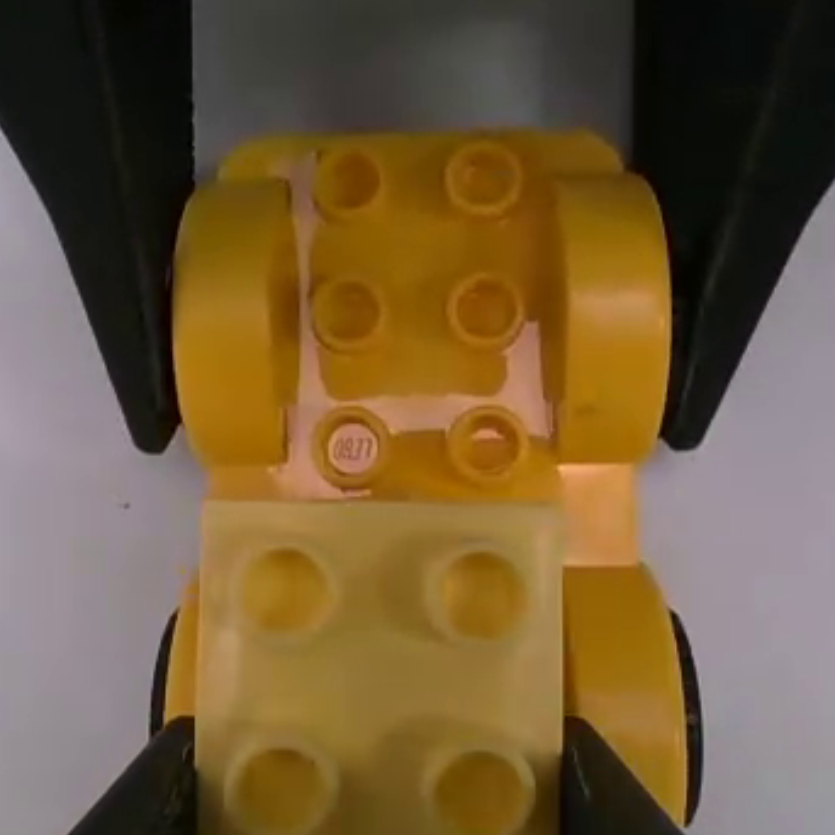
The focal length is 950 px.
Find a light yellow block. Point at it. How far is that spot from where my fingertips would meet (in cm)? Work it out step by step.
Where the fingertips would meet: at (366, 773), depth ~ 9.5 cm
Light yellow block: at (380, 639), depth ~ 8.4 cm
Forward = object depth - fingertip depth = 8.4 - 9.5 = -1.1 cm
Right of the fingertips ~ 0.1 cm
Down from the fingertips ~ -1.6 cm
Distance = sqrt(forward**2 + right**2 + down**2) = sqrt((-1.1)**2 + 0.1**2 + (-1.6)**2) = 1.9 cm
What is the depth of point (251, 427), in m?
0.11
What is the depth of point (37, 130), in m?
0.09
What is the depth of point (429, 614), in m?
0.08
